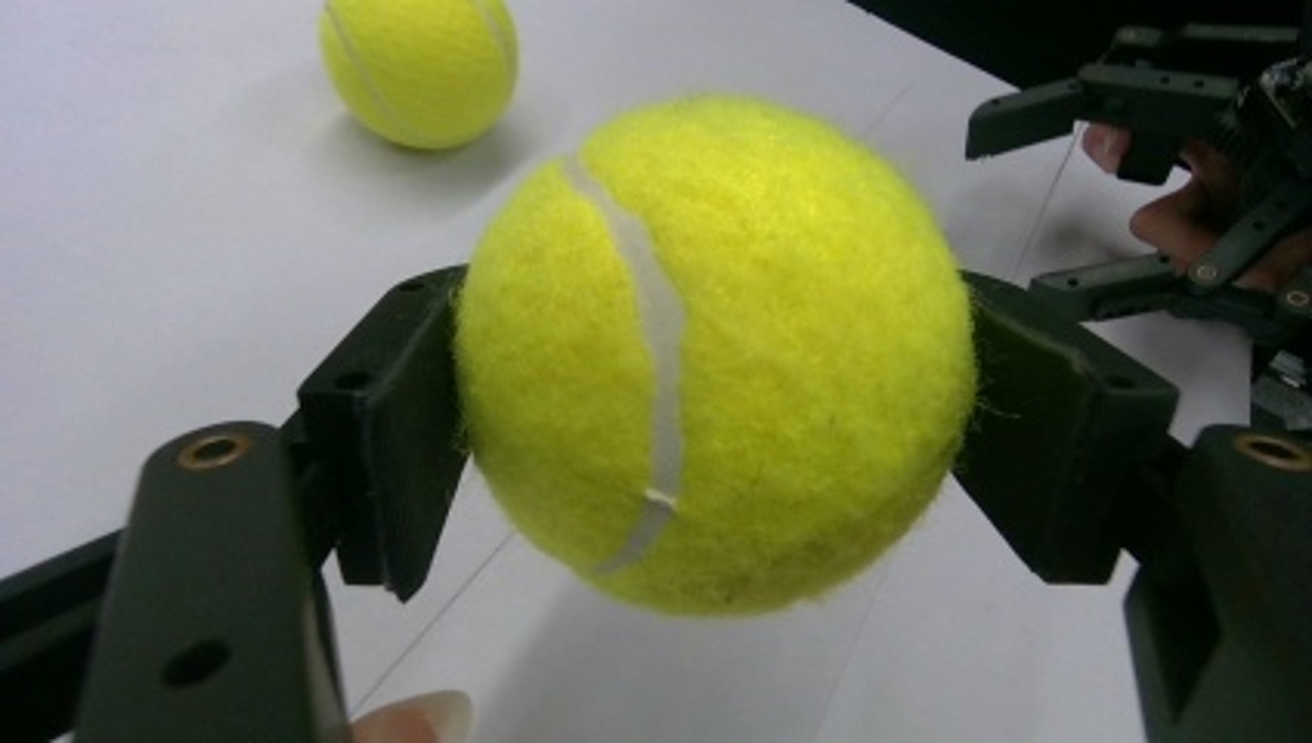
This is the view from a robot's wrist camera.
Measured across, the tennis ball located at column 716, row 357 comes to 3 in.
